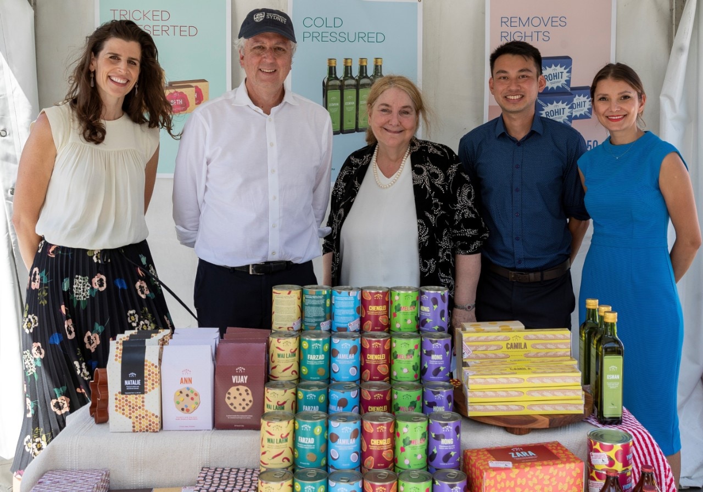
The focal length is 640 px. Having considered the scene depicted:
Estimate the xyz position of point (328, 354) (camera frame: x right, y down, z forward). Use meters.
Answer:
(-0.06, 0.28, 1.67)

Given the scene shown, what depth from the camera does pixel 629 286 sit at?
8.46 ft

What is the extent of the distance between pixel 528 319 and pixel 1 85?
2.66m

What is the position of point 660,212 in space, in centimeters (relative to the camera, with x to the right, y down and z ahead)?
(124, -13, 256)

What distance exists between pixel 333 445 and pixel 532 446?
1.61ft

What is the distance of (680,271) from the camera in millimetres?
2723

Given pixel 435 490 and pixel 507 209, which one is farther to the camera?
pixel 507 209

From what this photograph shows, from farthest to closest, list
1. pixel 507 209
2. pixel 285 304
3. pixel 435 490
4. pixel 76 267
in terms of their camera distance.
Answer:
pixel 507 209 > pixel 76 267 > pixel 285 304 > pixel 435 490

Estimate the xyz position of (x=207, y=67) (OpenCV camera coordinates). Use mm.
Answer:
(-737, -913, 3279)

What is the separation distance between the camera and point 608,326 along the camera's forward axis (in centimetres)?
170

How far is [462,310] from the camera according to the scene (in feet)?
8.98

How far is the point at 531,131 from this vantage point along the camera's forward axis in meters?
2.88

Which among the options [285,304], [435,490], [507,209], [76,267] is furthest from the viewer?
[507,209]

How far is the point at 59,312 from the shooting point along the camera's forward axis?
2348mm

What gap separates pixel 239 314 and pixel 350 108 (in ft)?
4.33

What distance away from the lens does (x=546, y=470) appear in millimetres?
1425

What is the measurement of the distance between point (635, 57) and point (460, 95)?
0.93 meters

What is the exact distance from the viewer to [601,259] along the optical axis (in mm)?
2668

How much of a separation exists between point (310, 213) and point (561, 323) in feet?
4.10

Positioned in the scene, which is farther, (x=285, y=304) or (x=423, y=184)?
(x=423, y=184)

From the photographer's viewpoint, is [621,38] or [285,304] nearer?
[285,304]

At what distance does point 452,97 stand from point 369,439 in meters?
2.37

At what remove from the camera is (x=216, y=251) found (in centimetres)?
262
